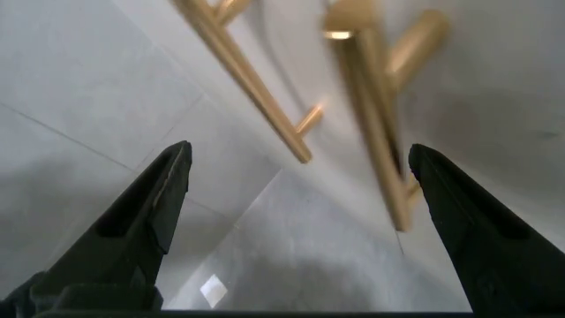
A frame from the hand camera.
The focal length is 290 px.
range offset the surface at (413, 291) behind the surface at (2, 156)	174 mm
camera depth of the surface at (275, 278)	751 mm
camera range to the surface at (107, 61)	459 mm
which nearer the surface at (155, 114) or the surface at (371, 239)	The surface at (155, 114)
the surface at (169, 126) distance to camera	582 mm
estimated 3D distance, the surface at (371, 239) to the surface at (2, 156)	708 mm
